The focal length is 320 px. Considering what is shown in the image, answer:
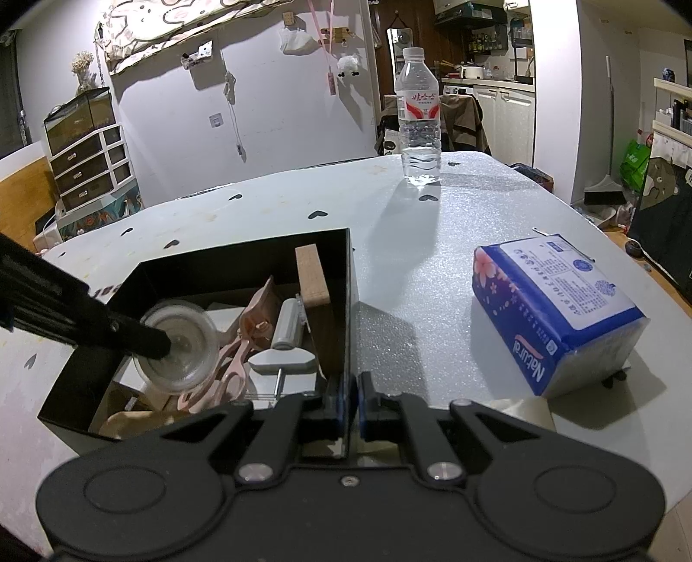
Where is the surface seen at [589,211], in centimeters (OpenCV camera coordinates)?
(129.4, -48.4, 136.5)

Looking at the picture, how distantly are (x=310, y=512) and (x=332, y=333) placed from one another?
142mm

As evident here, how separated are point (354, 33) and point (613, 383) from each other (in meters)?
1.357

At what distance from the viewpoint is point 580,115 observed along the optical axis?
3.617ft

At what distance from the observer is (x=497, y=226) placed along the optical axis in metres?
0.350

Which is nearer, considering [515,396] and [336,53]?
[515,396]

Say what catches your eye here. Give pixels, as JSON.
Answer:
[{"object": "black open box", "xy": [350, 303]}, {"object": "clear round plastic disc", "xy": [177, 346]}]

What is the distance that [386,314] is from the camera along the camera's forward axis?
25.6cm

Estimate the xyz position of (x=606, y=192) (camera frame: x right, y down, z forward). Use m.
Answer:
(1.349, -0.576, 1.252)

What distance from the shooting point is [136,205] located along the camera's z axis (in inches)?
47.15

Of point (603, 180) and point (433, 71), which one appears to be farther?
point (433, 71)

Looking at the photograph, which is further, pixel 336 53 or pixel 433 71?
pixel 433 71

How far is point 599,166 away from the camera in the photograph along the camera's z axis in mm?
1229

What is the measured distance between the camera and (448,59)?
2.544m

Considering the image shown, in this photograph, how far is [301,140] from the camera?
1.212m

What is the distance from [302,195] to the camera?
498 millimetres

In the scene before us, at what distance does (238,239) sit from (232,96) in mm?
1048

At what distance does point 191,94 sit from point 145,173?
1.392 ft
